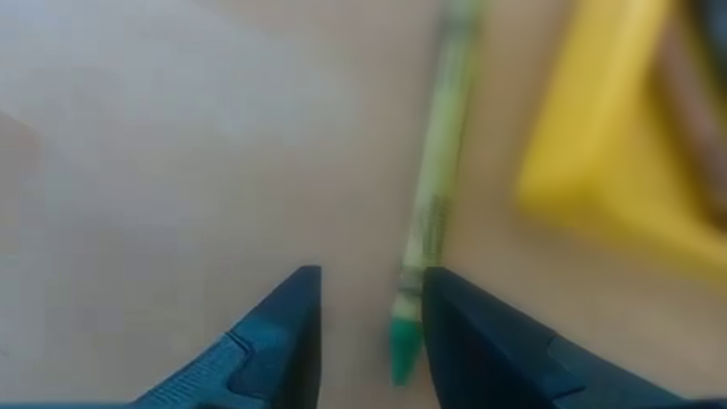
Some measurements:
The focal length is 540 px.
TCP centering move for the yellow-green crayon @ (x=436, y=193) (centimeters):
1.4 right, 1.3 up
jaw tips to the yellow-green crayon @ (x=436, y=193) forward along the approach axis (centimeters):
2.7
